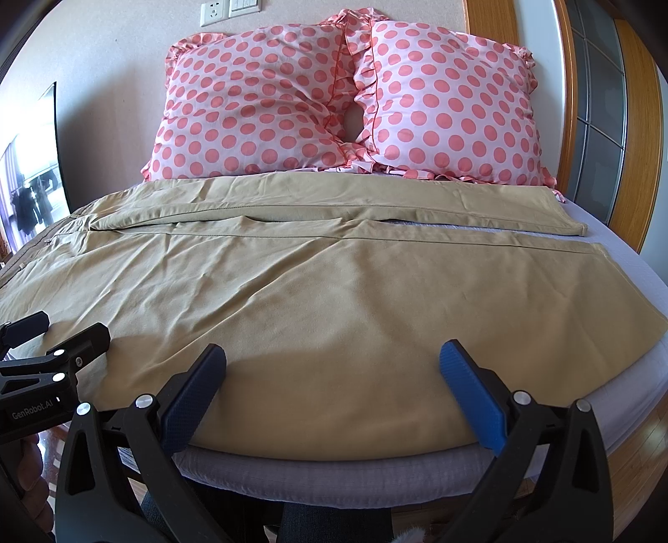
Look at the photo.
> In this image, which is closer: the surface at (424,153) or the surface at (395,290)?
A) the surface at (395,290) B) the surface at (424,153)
A
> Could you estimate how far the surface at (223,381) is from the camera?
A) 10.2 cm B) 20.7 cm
A
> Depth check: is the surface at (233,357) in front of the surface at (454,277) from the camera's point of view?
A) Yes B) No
A
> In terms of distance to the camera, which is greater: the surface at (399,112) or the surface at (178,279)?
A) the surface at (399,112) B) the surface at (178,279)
A
